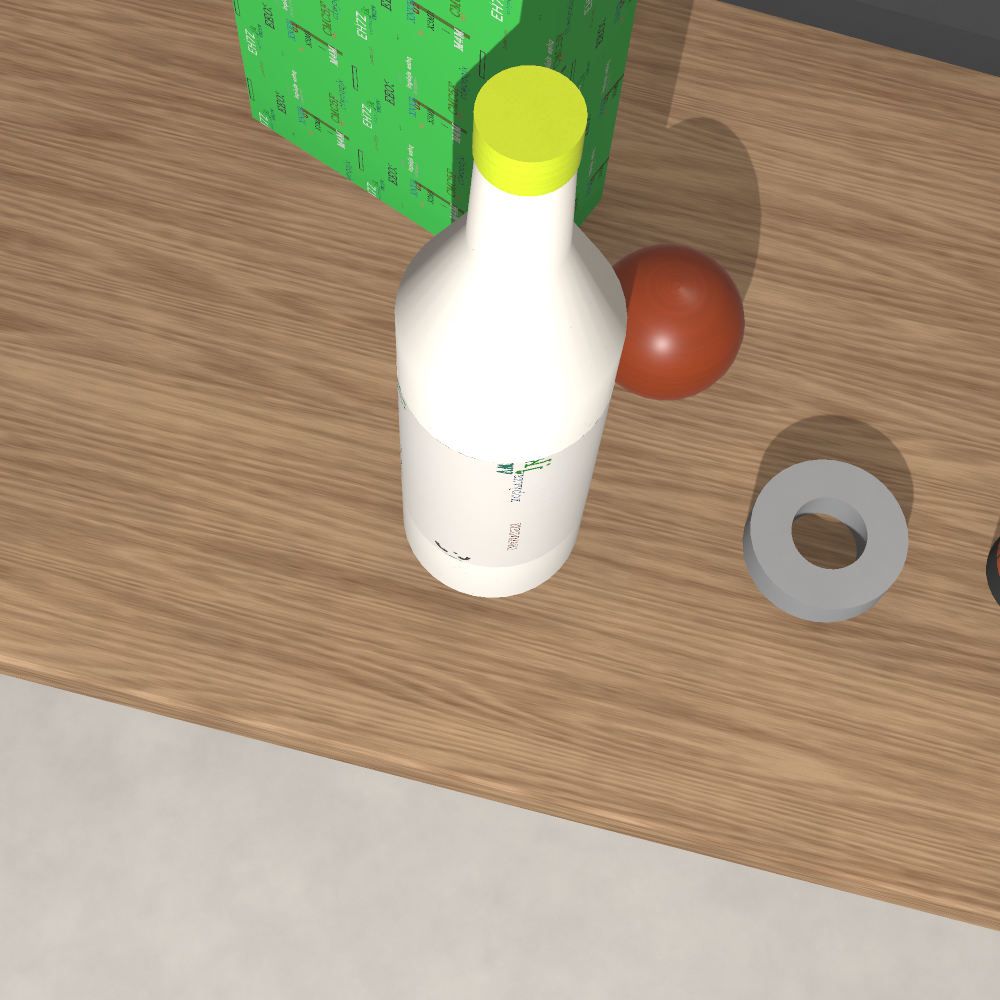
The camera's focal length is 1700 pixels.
[request] Report the depth value at the bottle at (507, 351). Report lengths in feet. Leave out the unit.
[reply] 1.7
[request] Report the depth value at the ball at (677, 322). Report lengths in feet. Leave out the unit.
[reply] 2.3
[request] Report the depth value at the surface at (598, 476). Report lengths in feet. Leave out the unit.
[reply] 2.4
[request] Report the depth value at the surface at (199, 942). Report lengths in feet. Leave out the unit.
[reply] 4.4
[request] Report the depth value at the surface at (536, 377). Report lengths in feet. Leave out the unit.
[reply] 1.7
[request] Report the depth value at the surface at (714, 924). Report lengths in feet. Leave out the unit.
[reply] 4.4
